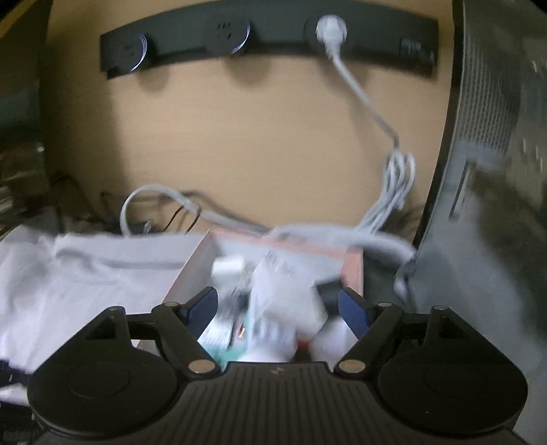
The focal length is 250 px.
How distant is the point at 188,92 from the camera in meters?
0.310

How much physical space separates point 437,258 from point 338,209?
6.80 inches

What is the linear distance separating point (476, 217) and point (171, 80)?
43.3 centimetres

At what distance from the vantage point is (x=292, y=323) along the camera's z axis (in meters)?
0.232

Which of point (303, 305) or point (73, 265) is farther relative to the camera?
point (73, 265)

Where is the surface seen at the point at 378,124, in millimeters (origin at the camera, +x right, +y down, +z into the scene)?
(134, -150, 304)

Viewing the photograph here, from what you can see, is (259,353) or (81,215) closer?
(259,353)

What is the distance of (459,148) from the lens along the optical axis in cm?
21.4

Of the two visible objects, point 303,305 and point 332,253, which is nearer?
point 303,305

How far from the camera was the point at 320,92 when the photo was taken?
293mm

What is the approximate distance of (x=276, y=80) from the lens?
0.292 metres

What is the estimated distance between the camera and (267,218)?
16.05 inches

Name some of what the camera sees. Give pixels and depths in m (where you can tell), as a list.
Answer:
- pink box (354, 270): 0.290 m
- coiled white cable (393, 191)
- black power strip (273, 37): 0.245 m
- dark computer case (496, 205): 0.186 m
- white carton (280, 308): 0.239 m

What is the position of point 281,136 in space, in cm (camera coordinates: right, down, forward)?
(0.3, -13.6, 33.4)

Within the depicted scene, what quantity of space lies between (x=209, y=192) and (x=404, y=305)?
33.3cm

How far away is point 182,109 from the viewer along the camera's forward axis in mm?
324

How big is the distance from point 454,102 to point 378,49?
0.381 ft

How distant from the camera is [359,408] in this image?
0.042 m
